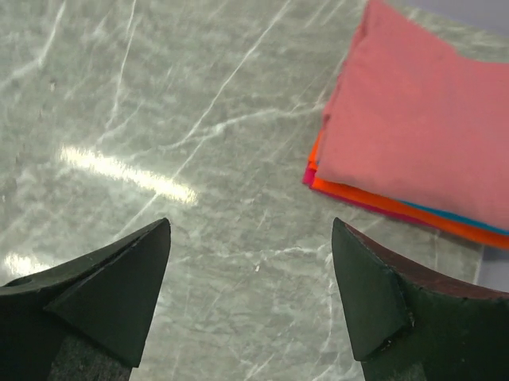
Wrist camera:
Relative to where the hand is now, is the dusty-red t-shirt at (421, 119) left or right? right
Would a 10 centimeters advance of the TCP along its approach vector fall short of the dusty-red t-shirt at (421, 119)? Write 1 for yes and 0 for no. 1
